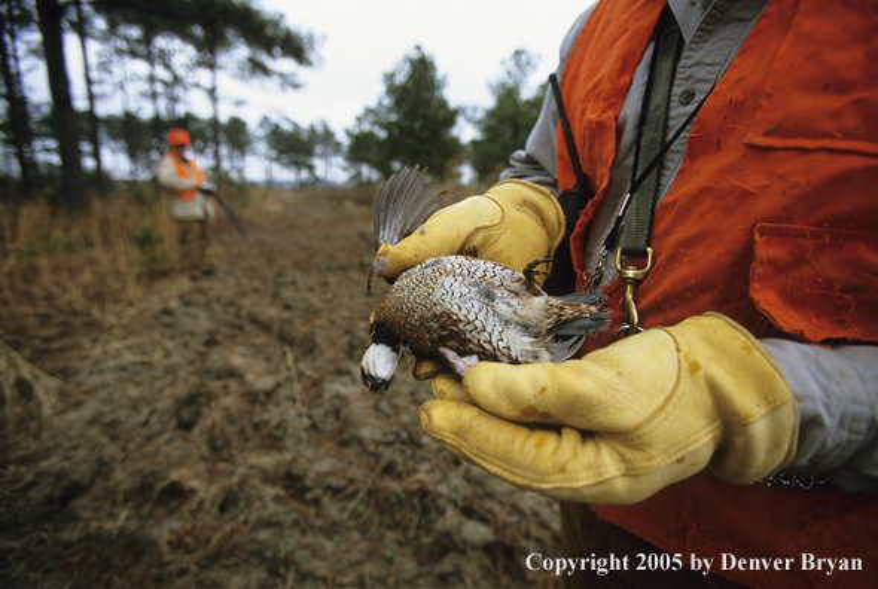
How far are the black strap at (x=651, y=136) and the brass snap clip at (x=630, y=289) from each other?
Approximately 0.111 metres.
